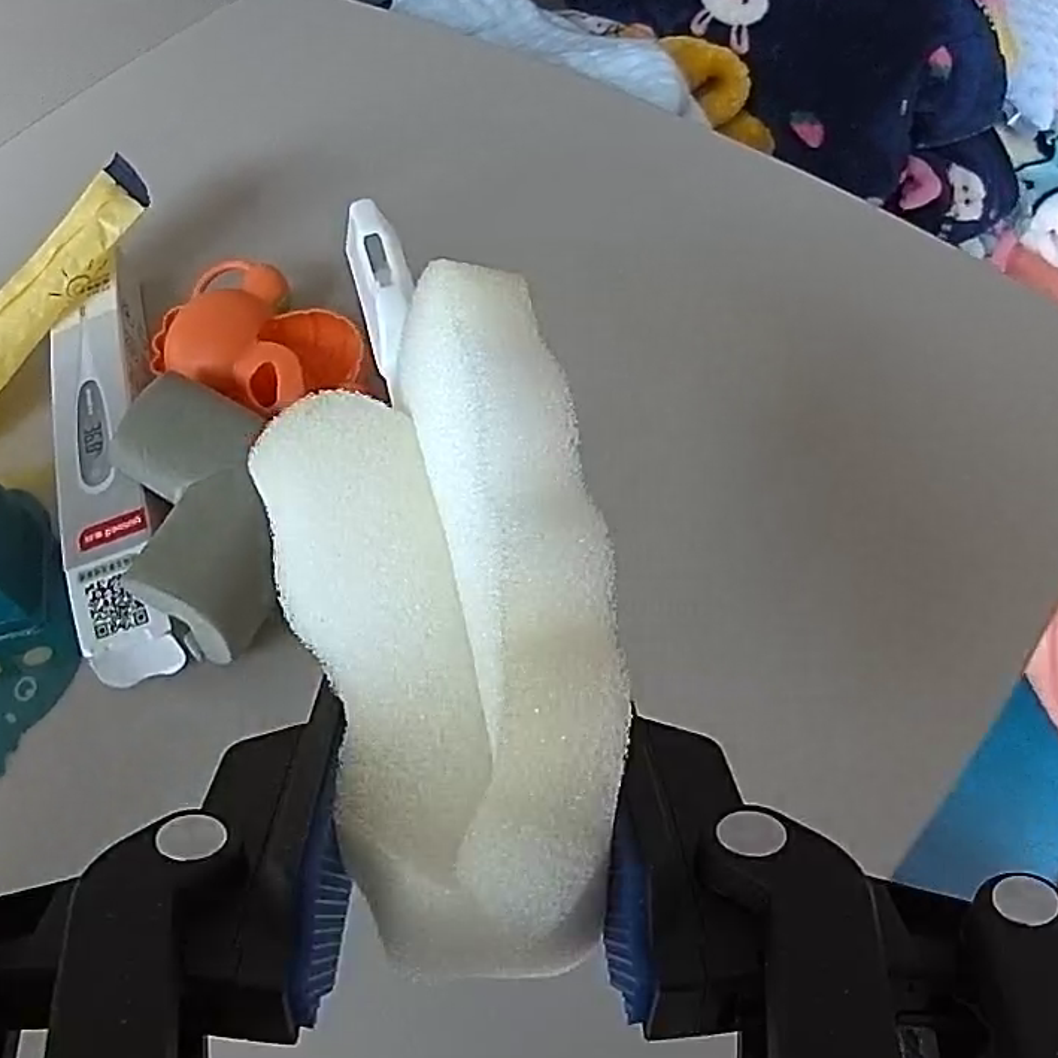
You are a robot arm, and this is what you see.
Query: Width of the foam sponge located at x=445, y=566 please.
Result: 32 millimetres.
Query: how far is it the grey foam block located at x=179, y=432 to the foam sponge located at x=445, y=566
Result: 159 millimetres.
